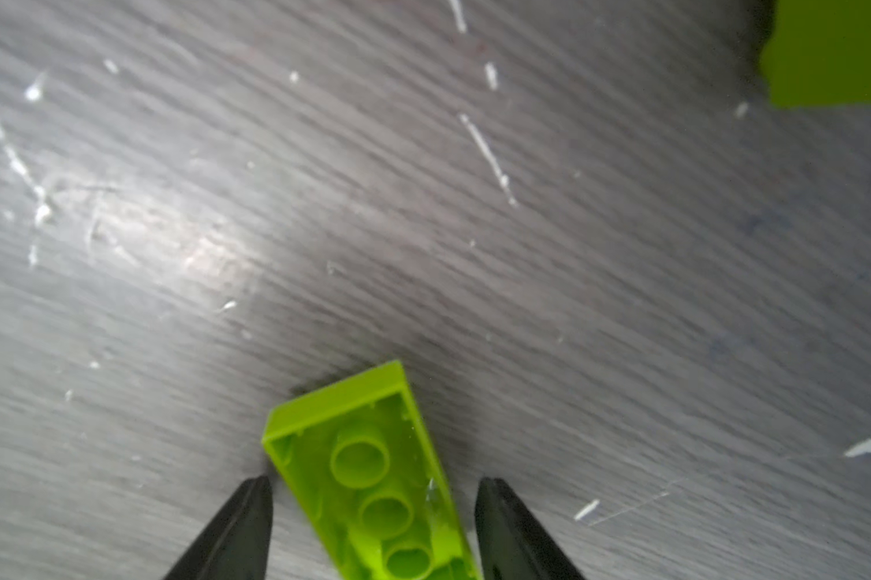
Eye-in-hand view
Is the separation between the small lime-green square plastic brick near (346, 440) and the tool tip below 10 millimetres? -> no
